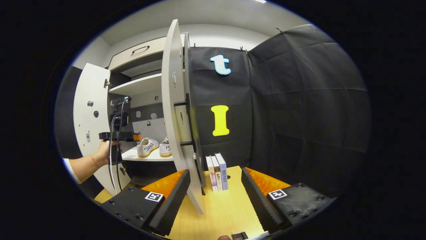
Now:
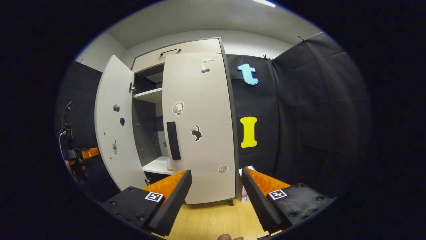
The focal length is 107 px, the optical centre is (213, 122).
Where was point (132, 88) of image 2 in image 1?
[107, 83]
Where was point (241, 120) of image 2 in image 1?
[212, 108]
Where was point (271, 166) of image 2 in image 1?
[247, 156]
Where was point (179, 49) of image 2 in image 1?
[148, 46]
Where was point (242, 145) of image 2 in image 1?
[214, 133]
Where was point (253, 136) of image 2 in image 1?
[225, 125]
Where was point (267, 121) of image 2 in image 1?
[240, 110]
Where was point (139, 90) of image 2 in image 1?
[115, 84]
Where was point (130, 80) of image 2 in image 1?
[105, 77]
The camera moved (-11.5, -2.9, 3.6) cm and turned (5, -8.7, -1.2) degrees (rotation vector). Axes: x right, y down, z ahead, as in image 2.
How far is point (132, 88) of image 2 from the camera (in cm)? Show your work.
Same point in image 1: (107, 83)
Lens distortion: too large to triangulate
Depth by eye ≈ 41.2 cm
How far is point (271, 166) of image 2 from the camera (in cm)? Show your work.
Same point in image 1: (247, 156)
Lens distortion: too large to triangulate
Depth by eye ≈ 99.3 cm
